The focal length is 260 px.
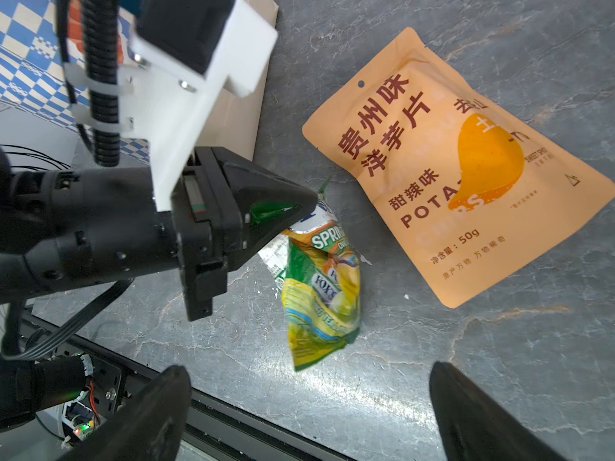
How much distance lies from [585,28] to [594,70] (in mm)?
43

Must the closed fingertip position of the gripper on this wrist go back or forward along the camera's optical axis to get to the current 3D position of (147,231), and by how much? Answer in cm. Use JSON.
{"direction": "forward", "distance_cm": 3.3}

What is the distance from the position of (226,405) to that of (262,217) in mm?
267

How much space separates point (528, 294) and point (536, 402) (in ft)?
0.27

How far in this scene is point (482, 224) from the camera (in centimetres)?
21.0

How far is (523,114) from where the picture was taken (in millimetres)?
252

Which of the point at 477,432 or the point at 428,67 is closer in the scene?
the point at 477,432

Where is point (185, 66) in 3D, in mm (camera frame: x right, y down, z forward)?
(-45, -57, 95)

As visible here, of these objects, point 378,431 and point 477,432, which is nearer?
point 477,432

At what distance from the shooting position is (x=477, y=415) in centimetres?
6.8

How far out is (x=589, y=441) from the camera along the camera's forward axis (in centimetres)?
19.8

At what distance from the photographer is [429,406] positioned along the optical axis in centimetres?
24.2

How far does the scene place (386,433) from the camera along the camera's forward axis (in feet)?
0.83

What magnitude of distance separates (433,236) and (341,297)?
3.81 inches

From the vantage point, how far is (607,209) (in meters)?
0.21

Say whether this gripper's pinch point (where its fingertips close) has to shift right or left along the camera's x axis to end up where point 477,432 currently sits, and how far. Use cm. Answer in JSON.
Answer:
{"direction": "right", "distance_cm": 4.5}

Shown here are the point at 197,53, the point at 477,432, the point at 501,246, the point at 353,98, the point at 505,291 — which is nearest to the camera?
the point at 477,432

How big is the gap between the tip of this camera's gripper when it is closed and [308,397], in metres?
0.23

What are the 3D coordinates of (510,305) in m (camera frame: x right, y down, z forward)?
(0.182, 0.063, 0.230)

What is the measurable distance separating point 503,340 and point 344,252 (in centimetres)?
15.9

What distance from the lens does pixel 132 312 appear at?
42.6cm

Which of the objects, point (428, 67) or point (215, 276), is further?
point (428, 67)

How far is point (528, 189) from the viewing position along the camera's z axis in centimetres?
20.1

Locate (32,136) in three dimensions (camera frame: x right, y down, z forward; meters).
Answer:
(-0.621, -0.199, 0.585)

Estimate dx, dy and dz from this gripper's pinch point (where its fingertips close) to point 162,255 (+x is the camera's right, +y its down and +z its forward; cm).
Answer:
(-7.5, -3.8, 4.1)

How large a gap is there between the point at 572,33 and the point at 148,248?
40.2 centimetres

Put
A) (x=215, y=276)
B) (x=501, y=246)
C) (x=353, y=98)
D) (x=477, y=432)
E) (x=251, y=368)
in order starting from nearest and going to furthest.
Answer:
(x=477, y=432)
(x=215, y=276)
(x=501, y=246)
(x=353, y=98)
(x=251, y=368)
